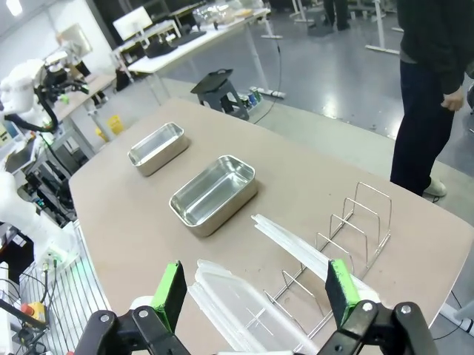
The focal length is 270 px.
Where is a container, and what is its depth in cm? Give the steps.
Pixel: (218, 192)
Opposite edges: (183, 223), (247, 165)
Apparent size = √((247 − 183)² + (223 − 165)²) = 86 px
Real size ≈ 19.0 cm
Distance = focal length × real size / apparent size = 270 × 19.0 / 86 = 59.7 cm
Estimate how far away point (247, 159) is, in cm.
68.1
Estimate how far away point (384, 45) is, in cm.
261.3
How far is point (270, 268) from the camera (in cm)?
46.3
